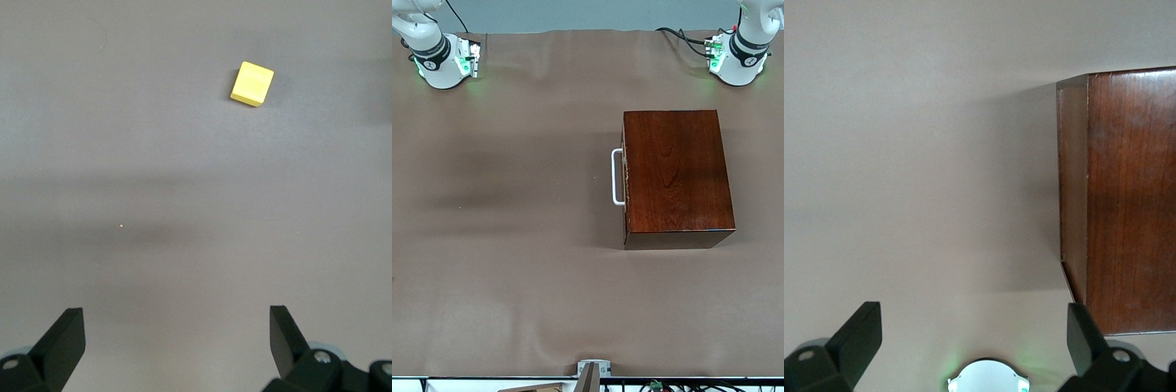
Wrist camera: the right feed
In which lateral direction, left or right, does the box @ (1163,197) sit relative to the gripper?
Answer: right
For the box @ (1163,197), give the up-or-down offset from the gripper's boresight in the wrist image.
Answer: up: 4.6cm
